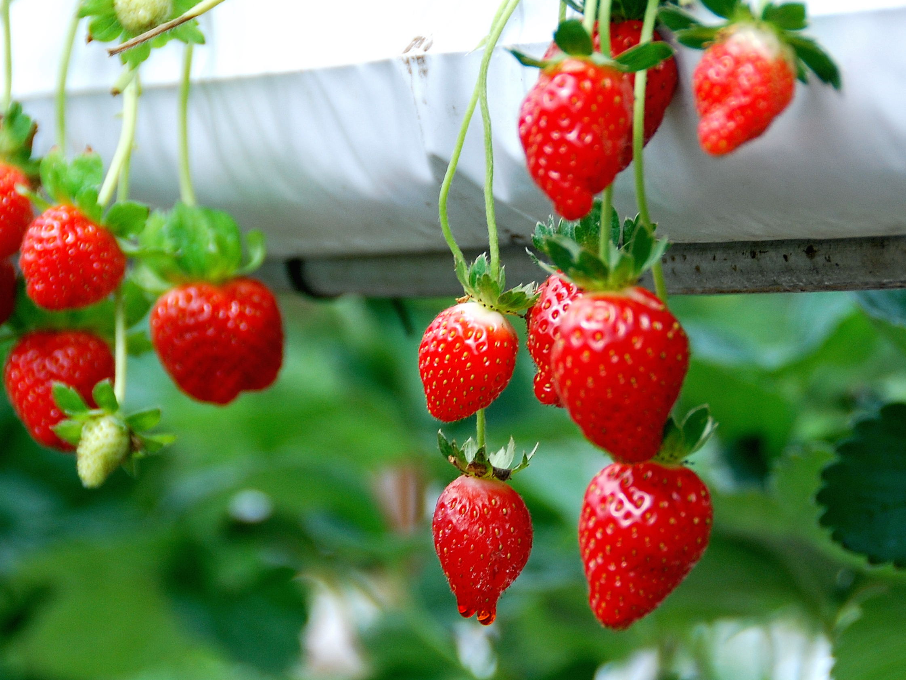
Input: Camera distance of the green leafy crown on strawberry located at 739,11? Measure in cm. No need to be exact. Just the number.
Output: 36
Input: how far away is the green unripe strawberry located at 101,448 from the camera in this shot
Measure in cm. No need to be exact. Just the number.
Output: 45
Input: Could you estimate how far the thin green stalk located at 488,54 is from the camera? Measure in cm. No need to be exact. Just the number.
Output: 39
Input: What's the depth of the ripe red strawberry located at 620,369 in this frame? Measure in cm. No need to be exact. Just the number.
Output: 36
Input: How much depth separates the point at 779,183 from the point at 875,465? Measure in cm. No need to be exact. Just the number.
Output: 24
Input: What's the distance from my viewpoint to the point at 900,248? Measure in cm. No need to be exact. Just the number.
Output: 43
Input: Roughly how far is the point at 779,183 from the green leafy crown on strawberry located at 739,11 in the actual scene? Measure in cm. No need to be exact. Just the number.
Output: 5
